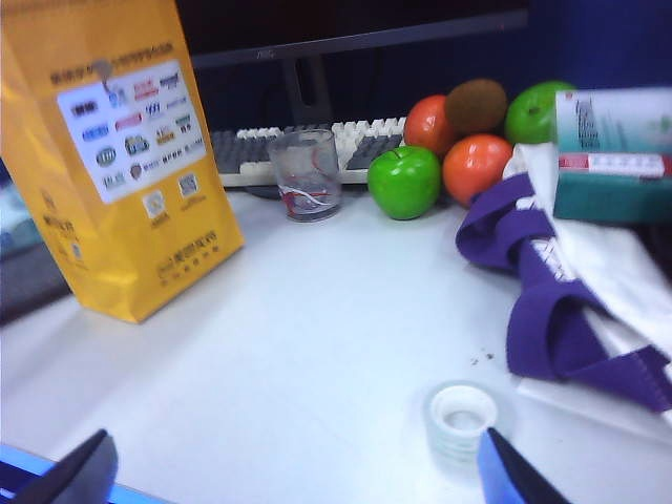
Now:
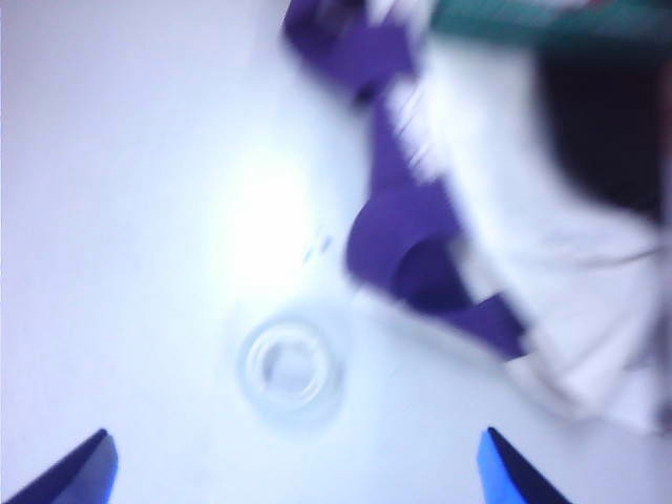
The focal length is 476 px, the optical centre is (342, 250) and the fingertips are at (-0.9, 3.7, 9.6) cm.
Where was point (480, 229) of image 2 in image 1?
[612, 303]
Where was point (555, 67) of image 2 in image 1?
[652, 233]
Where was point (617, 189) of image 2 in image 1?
out of view
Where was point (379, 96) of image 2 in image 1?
[525, 248]
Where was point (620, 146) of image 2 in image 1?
out of view
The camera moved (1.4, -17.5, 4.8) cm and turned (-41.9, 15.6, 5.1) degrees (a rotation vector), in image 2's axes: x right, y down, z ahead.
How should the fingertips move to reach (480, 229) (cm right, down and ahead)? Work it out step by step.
Same point in image 1: (612, 303)
Lens distortion: small
Without the rotation = (612, 303) rotated by (41.9, -15.6, -5.1) degrees = (482, -98)
Parallax in y = -98 - 229 = -327 px
Pixels from centre = -98 - 250 = -348 px
Depth = (focal length * move down - pixels from centre * move ahead) / parallax = (476 * (-17.5) - (-348) * 4.8) / (-327) = (-8330 - (-1670.4)) / (-327) = -6659.6 / (-327) = 20.4 cm
Right of the camera = (x - centre x) * depth / focal length = (480 - 342) * 20.4 / 476 = 5.9 cm
Down from the camera = (y - centre y) * depth / focal length = (229 - 250) * 20.4 / 476 = -0.9 cm
Offset = (right, down, depth) - fingertips = (5.9, -0.9, 20.4) - (-0.9, 3.7, 9.6) = (6.8, -4.6, 10.8) cm
Between the fingers? no
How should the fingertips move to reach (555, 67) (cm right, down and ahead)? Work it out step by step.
Same point in image 1: (652, 233)
Lens distortion: small
Without the rotation = (652, 233) rotated by (41.9, -15.6, -5.1) degrees = (544, -203)
Parallax in y = -203 - 67 = -270 px
Pixels from centre = -203 - 250 = -453 px
Depth = (focal length * move down - pixels from centre * move ahead) / parallax = (476 * (-17.5) - (-453) * 4.8) / (-270) = (-8330 - (-2174.4)) / (-270) = -6155.6 / (-270) = 22.8 cm
Right of the camera = (x - centre x) * depth / focal length = (555 - 342) * 22.8 / 476 = 10.2 cm
Down from the camera = (y - centre y) * depth / focal length = (67 - 250) * 22.8 / 476 = -8.8 cm
Offset = (right, down, depth) - fingertips = (10.2, -8.8, 22.8) - (-0.9, 3.7, 9.6) = (11.1, -12.5, 13.2) cm
Between the fingers? no
